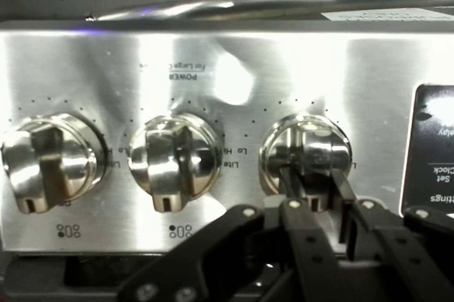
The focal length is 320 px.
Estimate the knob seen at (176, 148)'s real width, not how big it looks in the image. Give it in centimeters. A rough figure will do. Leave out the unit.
5

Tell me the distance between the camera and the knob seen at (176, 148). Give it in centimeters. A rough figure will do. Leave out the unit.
17

